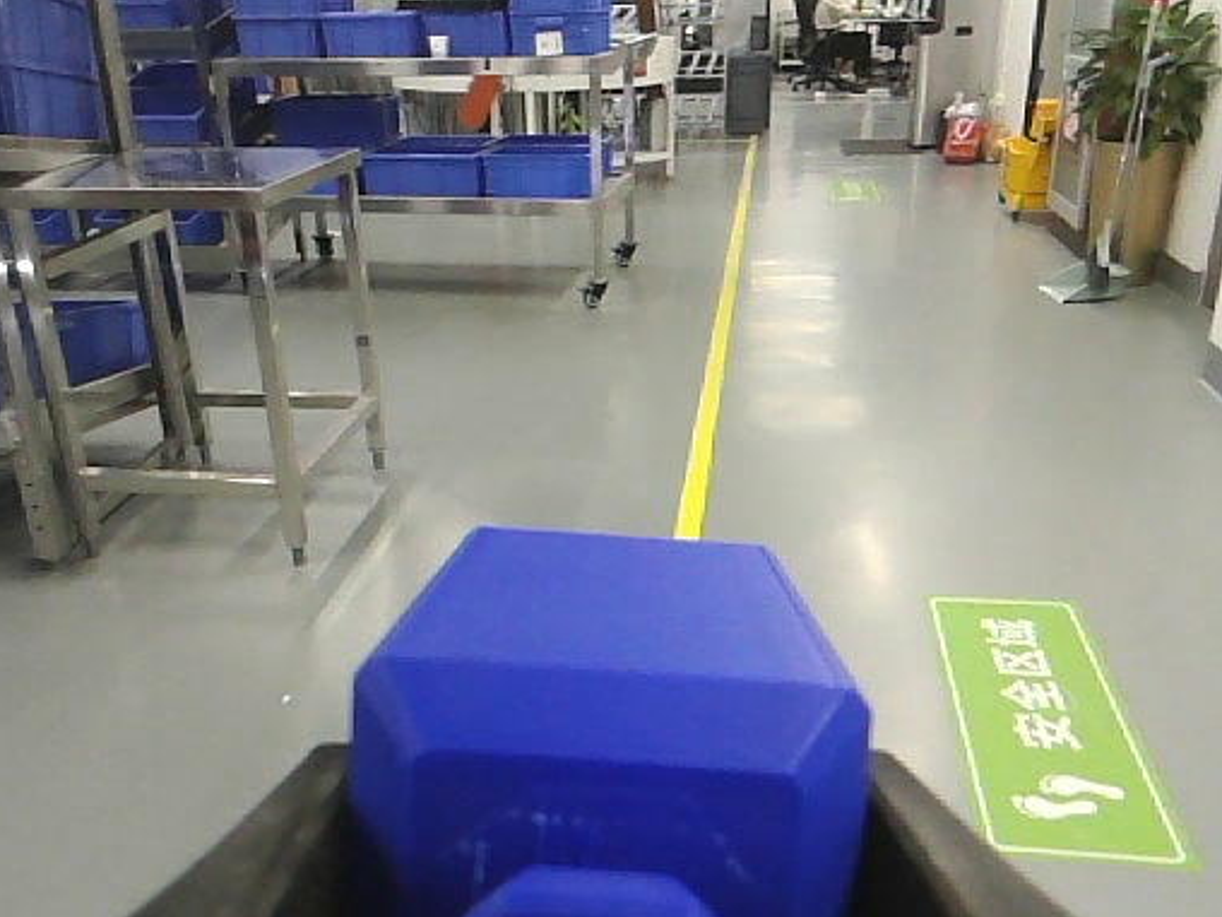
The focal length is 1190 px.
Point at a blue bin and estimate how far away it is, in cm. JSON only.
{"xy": [612, 732], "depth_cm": 9.5}
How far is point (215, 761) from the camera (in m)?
1.867
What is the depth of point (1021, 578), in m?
2.395
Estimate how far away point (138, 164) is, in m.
2.521
